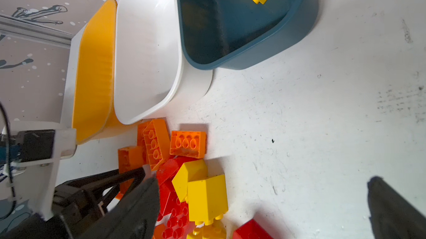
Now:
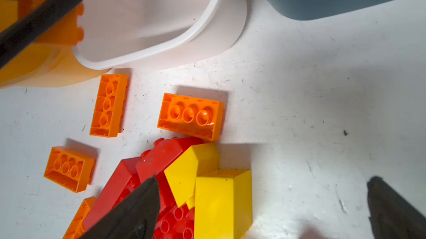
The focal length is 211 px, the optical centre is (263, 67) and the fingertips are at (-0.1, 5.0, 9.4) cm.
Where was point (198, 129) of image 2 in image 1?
[191, 152]
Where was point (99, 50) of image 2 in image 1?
[130, 111]
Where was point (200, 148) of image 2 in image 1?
[190, 164]
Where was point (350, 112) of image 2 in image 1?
[274, 126]
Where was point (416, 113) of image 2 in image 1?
[309, 121]
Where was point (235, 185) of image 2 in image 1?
[207, 184]
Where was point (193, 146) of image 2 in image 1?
[184, 163]
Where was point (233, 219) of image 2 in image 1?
[207, 205]
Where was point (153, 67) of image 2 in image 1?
[165, 114]
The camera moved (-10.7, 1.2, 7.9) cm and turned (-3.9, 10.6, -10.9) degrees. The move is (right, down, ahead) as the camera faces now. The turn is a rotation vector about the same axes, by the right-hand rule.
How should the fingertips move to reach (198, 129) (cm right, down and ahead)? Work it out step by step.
Same point in image 1: (191, 152)
Lens distortion: small
Without the rotation = (191, 152) rotated by (3.9, -10.6, 10.9) degrees = (131, 123)
Parallax in x = 131 - 198 = -67 px
Pixels from centre = 131 - 263 = -132 px
Depth = (focal length · move right - pixels from centre · move ahead) / parallax = (211 · (-10.7) - (-132) · 7.9) / (-67) = (-2257.7 - (-1042.8)) / (-67) = -1214.9 / (-67) = 18.1 cm
Right of the camera ≈ -5.6 cm
Down from the camera ≈ 5.0 cm
From the fingertips = (right, down, depth) - fingertips = (-5.6, 5.0, 18.1) - (-0.1, 5.0, 9.4) = (-5.5, 0.0, 8.7) cm
If I closed now, would that point be between the fingertips? no
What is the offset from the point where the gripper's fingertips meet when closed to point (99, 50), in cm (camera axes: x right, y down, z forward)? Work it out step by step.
Same point in image 1: (130, 111)
Lens distortion: small
Without the rotation = (130, 111) rotated by (3.9, -10.6, 10.9) degrees = (63, 68)
Parallax in x = 63 - 99 = -36 px
Pixels from centre = 63 - 263 = -200 px
Depth = (focal length · move right - pixels from centre · move ahead) / parallax = (211 · (-10.7) - (-200) · 7.9) / (-36) = (-2257.7 - (-1580)) / (-36) = -677.7 / (-36) = 18.8 cm
Right of the camera ≈ -14.7 cm
Down from the camera ≈ -1.4 cm
From the fingertips = (right, down, depth) - fingertips = (-14.7, -1.4, 18.8) - (-0.1, 5.0, 9.4) = (-14.6, -6.4, 9.4) cm
If I closed now, would that point be between the fingertips? no
